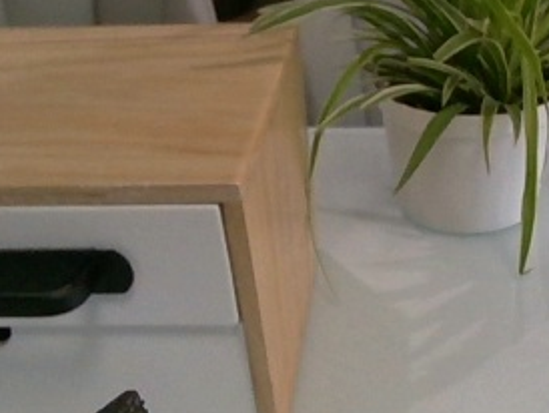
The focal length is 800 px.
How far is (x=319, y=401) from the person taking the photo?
578mm

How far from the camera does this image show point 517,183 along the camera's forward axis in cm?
70.2

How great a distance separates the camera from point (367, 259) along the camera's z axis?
2.401 feet

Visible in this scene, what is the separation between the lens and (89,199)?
442 mm

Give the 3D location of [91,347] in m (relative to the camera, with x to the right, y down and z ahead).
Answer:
(-0.107, 0.085, 0.494)

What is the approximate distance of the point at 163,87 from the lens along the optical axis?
0.55m

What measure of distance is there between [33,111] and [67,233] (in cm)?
11.8

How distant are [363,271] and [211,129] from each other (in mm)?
278

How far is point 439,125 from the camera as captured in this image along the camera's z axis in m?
0.63

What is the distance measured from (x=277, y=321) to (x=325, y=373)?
107 millimetres

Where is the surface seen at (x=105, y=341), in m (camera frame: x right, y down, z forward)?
(-0.098, 0.080, 0.490)

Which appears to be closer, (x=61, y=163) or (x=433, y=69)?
(x=61, y=163)

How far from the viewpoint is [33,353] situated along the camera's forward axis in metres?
0.50

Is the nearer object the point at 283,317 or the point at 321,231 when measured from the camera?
the point at 283,317

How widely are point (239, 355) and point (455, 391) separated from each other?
18.3cm

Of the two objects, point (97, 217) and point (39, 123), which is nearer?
point (97, 217)

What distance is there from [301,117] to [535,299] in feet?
0.82

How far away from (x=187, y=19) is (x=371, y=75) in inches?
24.02

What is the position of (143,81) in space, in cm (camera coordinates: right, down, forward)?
(-8.6, -8.4, 56.4)

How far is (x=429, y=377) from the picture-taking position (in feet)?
1.93

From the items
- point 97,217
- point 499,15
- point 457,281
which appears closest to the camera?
point 97,217

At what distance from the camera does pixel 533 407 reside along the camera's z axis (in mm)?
548

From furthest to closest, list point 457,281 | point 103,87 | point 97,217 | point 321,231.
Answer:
point 321,231, point 457,281, point 103,87, point 97,217
